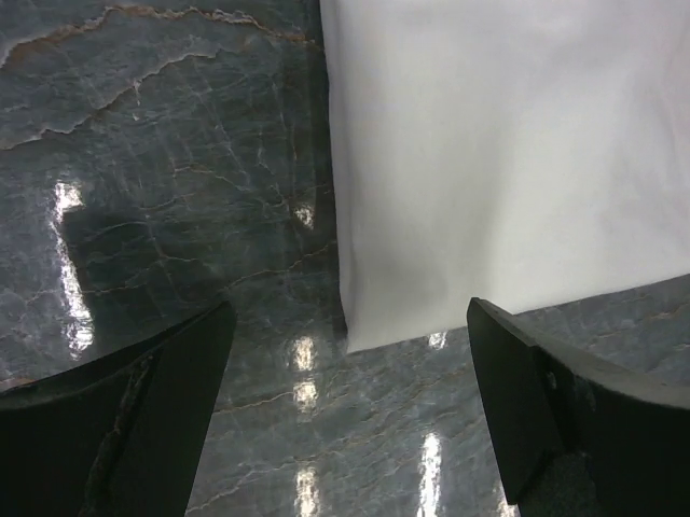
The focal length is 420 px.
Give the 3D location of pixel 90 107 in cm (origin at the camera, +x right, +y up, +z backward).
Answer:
(-7.8, 4.6, -12.5)

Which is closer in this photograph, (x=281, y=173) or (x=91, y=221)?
(x=91, y=221)

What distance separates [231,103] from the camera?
0.141m

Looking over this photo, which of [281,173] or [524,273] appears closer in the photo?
[281,173]

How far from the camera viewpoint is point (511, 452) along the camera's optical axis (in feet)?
0.356

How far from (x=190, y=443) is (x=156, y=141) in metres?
0.092

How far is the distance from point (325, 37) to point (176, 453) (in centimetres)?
13.4

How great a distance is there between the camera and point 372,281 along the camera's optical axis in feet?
0.527

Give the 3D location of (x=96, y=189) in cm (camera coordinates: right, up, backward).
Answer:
(-7.9, 2.2, -13.0)

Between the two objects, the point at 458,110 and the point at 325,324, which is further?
the point at 325,324

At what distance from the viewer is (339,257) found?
0.545 ft

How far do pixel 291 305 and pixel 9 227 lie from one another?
9.1 centimetres

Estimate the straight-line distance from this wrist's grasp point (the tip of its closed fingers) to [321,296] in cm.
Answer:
2.0

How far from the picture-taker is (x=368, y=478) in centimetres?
19.2

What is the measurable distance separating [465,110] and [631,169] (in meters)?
0.093

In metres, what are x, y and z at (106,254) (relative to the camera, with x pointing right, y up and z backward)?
(-0.078, 0.002, -0.134)

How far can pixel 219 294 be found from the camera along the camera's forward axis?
15.1 centimetres

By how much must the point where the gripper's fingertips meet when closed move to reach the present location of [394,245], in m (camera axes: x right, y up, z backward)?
(0.018, 0.024, -0.006)

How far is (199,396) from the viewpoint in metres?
0.122

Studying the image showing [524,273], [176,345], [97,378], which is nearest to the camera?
[97,378]

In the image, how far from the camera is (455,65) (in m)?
0.144

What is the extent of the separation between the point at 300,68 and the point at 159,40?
45 millimetres

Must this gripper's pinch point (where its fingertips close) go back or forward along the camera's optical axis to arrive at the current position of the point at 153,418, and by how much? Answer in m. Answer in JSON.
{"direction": "back", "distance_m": 0.056}

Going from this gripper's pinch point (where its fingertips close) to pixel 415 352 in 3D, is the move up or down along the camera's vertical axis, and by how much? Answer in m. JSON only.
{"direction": "down", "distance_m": 0.023}

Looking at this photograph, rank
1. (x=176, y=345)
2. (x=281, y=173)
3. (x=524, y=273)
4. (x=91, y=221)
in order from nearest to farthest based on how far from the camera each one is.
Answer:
(x=176, y=345), (x=91, y=221), (x=281, y=173), (x=524, y=273)

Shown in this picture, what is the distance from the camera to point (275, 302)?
0.159 meters

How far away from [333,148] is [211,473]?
0.132 meters
